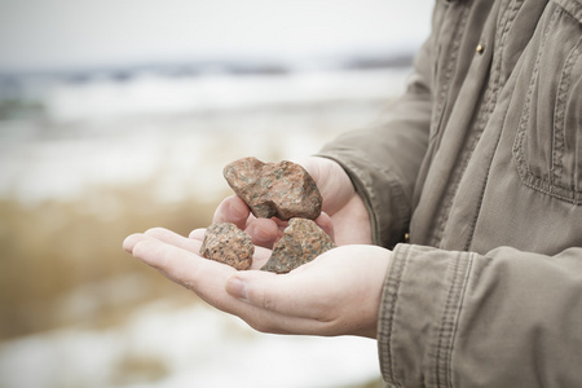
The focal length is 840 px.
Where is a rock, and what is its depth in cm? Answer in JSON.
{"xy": [274, 189], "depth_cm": 57.0}
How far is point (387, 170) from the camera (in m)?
0.56
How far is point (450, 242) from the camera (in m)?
0.48
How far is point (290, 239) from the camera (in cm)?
52.2
